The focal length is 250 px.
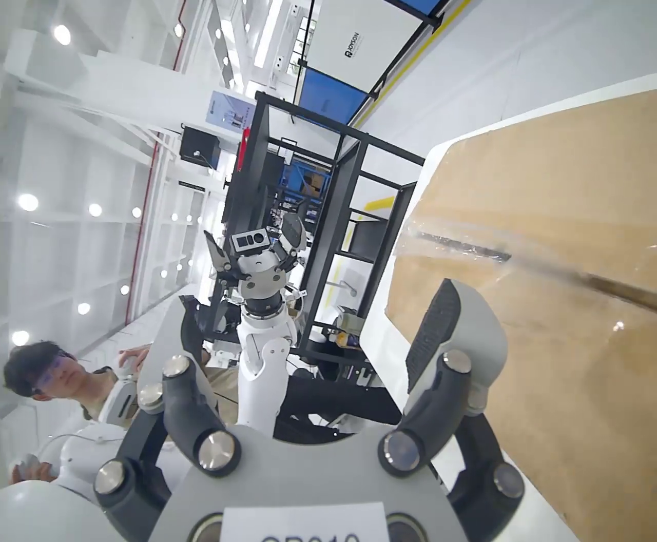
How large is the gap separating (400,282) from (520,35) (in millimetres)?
1711

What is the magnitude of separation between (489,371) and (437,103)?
2.183 meters

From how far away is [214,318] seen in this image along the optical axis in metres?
0.778

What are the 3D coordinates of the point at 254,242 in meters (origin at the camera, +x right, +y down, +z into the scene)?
(-0.112, -0.046, 0.420)

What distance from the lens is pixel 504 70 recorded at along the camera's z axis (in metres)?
1.179

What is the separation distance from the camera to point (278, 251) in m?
0.362

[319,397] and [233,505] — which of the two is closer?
[233,505]

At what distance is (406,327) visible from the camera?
0.313 meters

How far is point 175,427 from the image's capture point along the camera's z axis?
6.4 cm

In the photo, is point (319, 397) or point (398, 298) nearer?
point (398, 298)

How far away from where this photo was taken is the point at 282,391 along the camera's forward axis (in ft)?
1.518

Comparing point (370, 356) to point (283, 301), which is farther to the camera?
point (370, 356)

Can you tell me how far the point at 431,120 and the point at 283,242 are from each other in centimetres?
191.2

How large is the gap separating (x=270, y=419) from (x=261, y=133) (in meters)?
0.800

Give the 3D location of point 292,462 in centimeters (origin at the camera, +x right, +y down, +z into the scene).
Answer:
(-0.7, 4.7, 6.0)

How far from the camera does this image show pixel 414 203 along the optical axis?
66.4cm

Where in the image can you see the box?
(554, 195)

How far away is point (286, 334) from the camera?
0.439 metres
